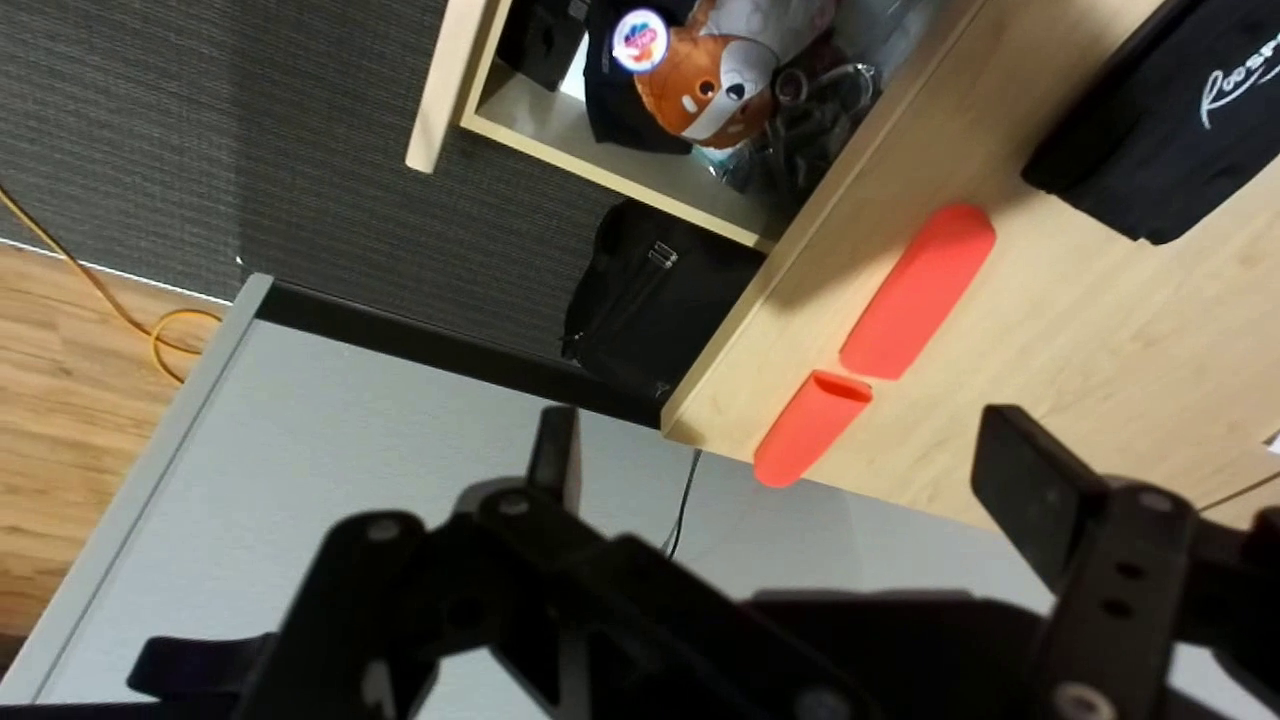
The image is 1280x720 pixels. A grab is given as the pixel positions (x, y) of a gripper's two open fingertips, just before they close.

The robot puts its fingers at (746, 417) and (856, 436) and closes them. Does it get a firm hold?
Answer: Yes

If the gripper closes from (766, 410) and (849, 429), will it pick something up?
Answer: Yes

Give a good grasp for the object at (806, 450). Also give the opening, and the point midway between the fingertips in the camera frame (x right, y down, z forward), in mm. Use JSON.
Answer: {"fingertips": [[759, 412], [846, 436]], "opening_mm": 66, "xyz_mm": [106, 42, 489]}

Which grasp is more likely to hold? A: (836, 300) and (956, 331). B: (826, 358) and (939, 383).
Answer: A

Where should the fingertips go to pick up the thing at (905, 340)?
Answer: [[857, 273], [968, 312]]

